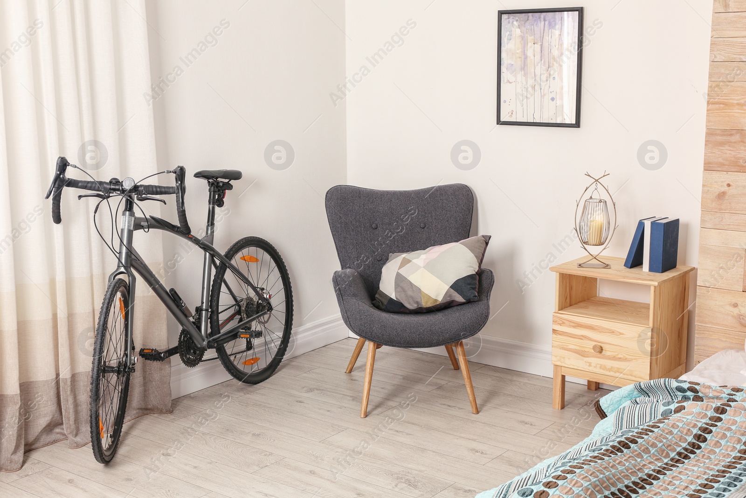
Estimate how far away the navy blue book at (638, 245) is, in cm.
279.1
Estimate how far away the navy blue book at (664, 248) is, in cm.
271.3
